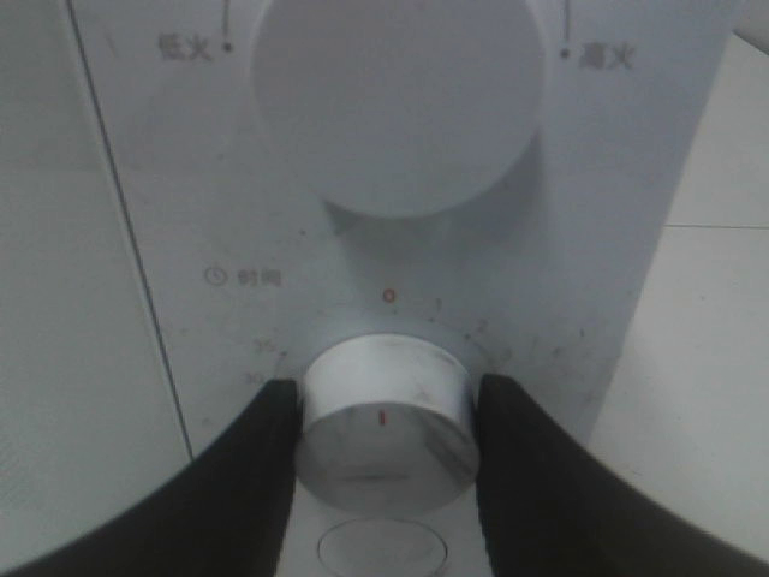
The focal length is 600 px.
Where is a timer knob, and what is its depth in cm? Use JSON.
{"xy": [385, 427], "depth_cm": 10.9}
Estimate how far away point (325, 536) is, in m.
0.161
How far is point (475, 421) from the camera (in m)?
0.116
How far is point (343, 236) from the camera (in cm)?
10.5
